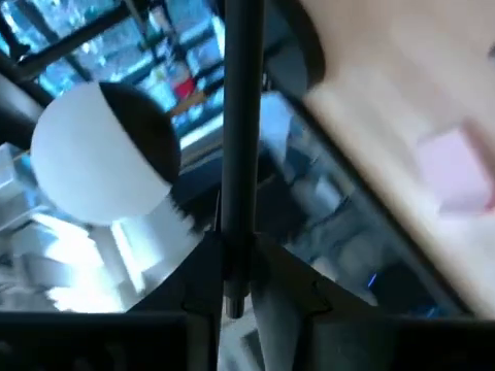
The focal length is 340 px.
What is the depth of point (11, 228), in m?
3.856
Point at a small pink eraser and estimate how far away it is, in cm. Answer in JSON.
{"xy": [458, 176], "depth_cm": 30.0}
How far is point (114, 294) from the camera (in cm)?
462.2
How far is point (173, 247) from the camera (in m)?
4.864
